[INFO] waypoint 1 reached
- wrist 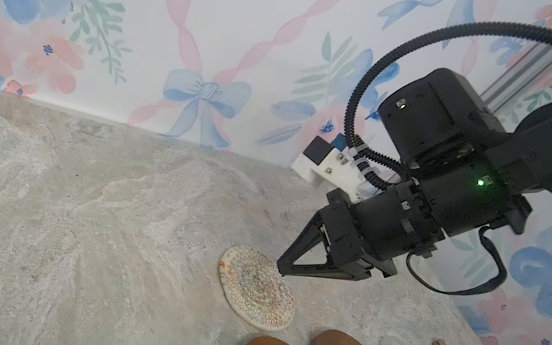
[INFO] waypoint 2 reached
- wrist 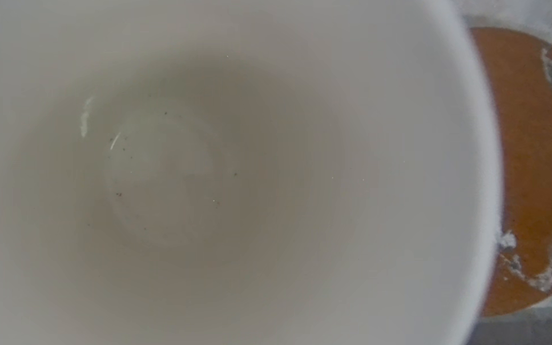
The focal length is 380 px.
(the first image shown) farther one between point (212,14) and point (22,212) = point (212,14)
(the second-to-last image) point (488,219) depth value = 37.4 centimeters
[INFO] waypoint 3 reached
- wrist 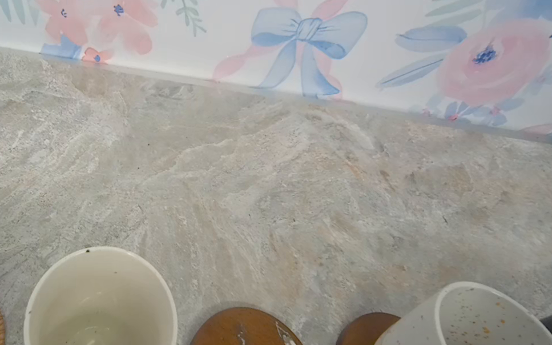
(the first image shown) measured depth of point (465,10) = 70.1 centimeters
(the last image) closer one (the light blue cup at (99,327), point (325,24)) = the light blue cup at (99,327)
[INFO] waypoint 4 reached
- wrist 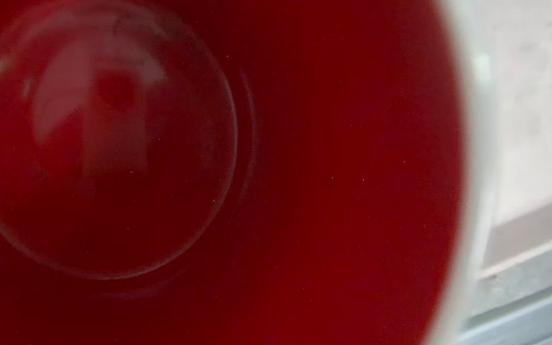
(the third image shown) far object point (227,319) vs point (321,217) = point (321,217)
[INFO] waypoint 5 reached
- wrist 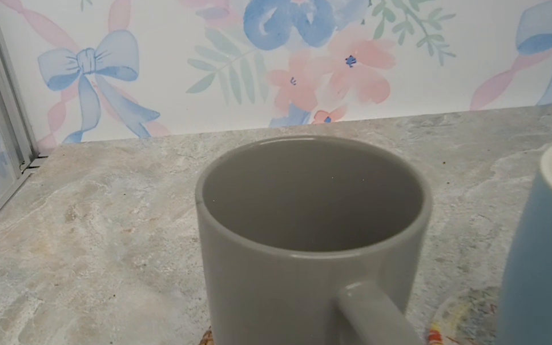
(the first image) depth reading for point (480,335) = 79.4 centimeters
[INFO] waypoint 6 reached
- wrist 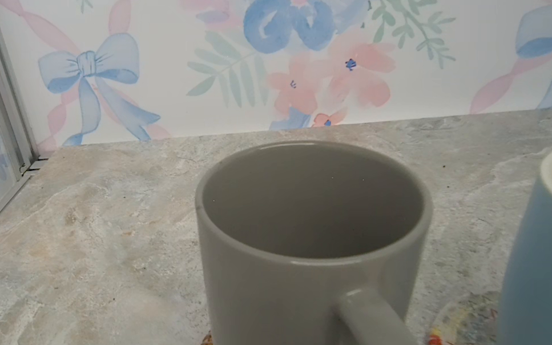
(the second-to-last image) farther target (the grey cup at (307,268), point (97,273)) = point (97,273)
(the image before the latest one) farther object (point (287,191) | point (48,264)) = point (48,264)
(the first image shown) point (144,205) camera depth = 44.6 centimeters
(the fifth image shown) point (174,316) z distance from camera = 24.6 centimeters
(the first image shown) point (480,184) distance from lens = 37.0 centimeters
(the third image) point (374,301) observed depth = 41.5 centimeters
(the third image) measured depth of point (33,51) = 44.2 centimeters
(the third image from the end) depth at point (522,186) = 16.4 centimeters
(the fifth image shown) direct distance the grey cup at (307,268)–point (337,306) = 1.5 centimeters
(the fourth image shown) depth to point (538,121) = 16.0 centimeters
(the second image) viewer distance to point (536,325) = 20.5 centimeters
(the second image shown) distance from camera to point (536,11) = 20.5 centimeters
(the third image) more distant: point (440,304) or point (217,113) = point (217,113)
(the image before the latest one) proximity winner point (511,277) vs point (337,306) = point (337,306)
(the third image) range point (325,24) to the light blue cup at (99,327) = 43.3 centimeters
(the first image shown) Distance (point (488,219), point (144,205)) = 32.9 centimeters
